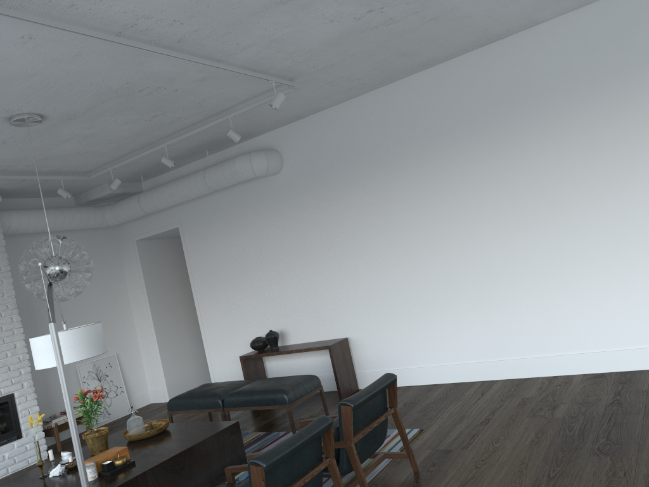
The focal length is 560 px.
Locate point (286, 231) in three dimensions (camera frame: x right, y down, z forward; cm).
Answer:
(-46, -14, 687)

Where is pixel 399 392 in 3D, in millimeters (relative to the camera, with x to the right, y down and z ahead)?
(801, 1585, 5993)

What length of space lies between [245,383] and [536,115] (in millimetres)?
3979

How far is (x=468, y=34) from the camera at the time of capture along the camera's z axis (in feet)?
16.4

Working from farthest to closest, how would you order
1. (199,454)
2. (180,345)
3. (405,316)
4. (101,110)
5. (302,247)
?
(180,345), (302,247), (405,316), (101,110), (199,454)

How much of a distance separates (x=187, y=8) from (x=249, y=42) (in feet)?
2.50

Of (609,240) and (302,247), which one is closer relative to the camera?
(609,240)

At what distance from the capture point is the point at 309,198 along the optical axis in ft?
21.8

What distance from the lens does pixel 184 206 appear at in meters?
7.77

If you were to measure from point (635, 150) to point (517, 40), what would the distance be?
4.80 ft

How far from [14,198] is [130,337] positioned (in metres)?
2.56

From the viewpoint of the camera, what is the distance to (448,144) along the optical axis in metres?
5.69

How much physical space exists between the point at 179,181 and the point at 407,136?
3.02 metres

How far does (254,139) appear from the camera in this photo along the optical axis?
7.01 meters

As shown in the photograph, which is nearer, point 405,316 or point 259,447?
point 259,447

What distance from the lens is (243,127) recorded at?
6.40 metres

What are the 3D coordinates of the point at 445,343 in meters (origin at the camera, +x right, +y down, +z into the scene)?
(1.27, 1.05, 5.91)

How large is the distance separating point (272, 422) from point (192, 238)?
295 cm

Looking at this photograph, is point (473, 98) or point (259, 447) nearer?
point (259, 447)

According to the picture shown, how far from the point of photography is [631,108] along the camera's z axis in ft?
15.8

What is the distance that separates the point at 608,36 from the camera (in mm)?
4850

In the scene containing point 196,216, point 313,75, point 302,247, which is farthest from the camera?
point 196,216

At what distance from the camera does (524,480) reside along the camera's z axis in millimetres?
3356
